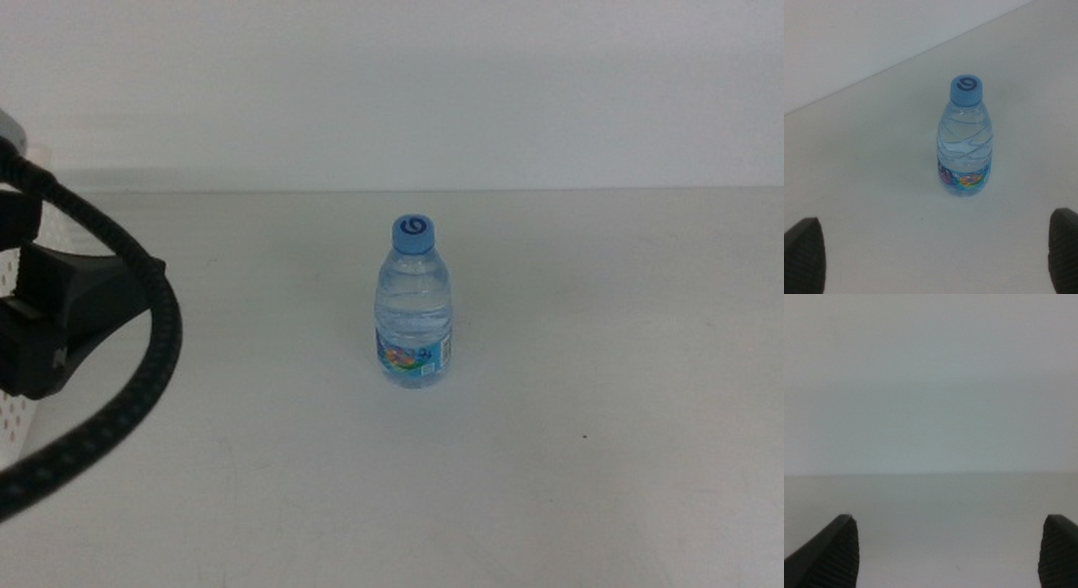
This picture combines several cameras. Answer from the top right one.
### Is the target, the bottle @ (964, 134), left or right of where the fingers are?
Should be right.

### So how far away from us is the bottle @ (964, 134) in this picture? Roughly is fine.
38cm or so.

